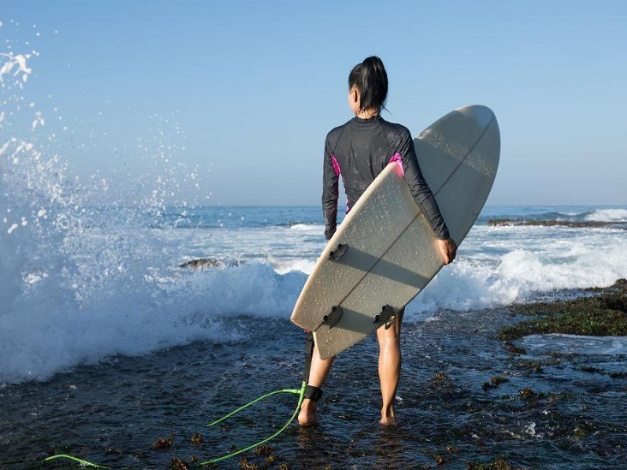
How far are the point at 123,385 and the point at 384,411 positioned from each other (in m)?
2.45

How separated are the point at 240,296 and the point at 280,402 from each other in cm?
473

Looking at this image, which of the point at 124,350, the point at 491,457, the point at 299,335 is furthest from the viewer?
the point at 299,335

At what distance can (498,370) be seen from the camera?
17.8 ft

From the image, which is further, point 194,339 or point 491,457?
point 194,339

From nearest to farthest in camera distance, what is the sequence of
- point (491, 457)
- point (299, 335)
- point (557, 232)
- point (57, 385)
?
point (491, 457)
point (57, 385)
point (299, 335)
point (557, 232)

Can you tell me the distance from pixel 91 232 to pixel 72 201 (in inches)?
20.3

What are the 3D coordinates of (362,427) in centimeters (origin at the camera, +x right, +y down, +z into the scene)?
(34, 133, 386)

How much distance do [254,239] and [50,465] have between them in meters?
25.3

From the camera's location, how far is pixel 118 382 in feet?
17.0

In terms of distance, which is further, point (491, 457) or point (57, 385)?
point (57, 385)

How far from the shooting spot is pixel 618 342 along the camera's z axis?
6807 mm

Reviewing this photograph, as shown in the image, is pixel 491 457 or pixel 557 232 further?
pixel 557 232

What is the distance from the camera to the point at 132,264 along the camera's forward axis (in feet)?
25.5

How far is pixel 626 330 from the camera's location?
292 inches

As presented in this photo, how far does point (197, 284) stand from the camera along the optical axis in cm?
915

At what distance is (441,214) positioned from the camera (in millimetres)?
3887

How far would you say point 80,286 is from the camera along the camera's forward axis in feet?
23.3

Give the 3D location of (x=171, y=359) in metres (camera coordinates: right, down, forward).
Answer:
(-1.49, 1.32, 6.02)

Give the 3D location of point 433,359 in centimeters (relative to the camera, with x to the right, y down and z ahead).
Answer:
(128, 132, 591)

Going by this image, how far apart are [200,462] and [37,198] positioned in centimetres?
420

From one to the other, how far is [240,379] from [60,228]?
295 centimetres

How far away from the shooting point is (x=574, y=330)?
7.55 meters
